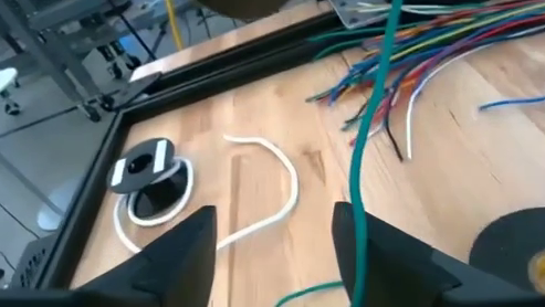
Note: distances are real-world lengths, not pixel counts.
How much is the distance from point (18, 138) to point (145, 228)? Roughly 2907 mm.
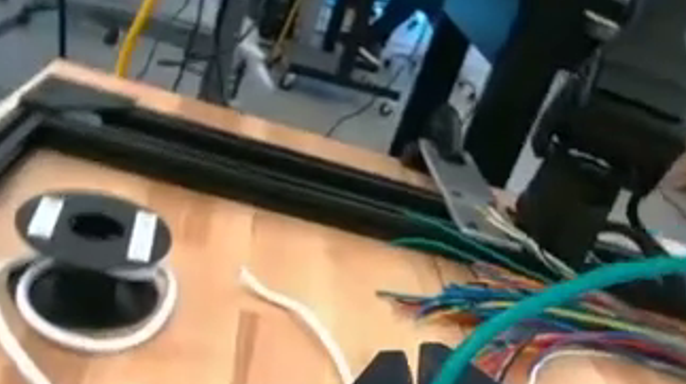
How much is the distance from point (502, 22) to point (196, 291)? Roughly 676 mm.
